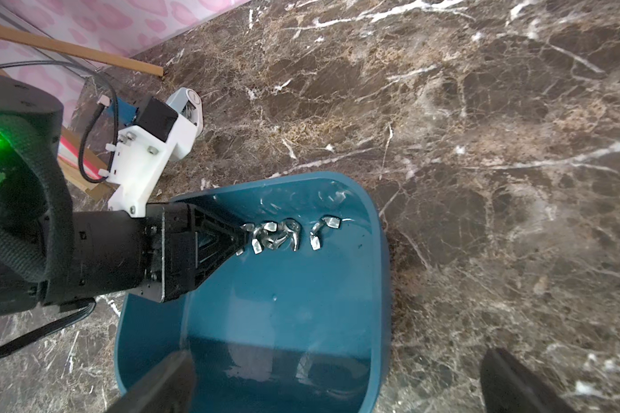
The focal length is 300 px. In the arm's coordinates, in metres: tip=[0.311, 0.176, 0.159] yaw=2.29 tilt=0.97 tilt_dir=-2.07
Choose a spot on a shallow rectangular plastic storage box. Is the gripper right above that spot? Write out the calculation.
Shallow rectangular plastic storage box: at (282, 327)
Spot straight below the gripper: (423, 355)
Gap right in the image: about -0.120 m
Gap up in the image: about 0.019 m
Image right, in the arm's axes = (cos(yaw), sin(yaw)) = (cos(2.29), sin(2.29)) = (-0.659, 0.752)
Image up, in the arm's axes = (-sin(yaw), cos(yaw)) = (-0.752, -0.659)
Move = gap right * image right + gap up * image up = -0.120 * (-0.659, 0.752) + 0.019 * (-0.752, -0.659) = (0.065, -0.103) m
Goal = tip + move = (0.311, 0.176) + (0.065, -0.103) = (0.376, 0.073) m
Length of the move = sqrt(0.065^2 + (-0.103)^2) = 0.122 m
Lined up (within 0.02 m)? 0.122 >= 0.02, so no
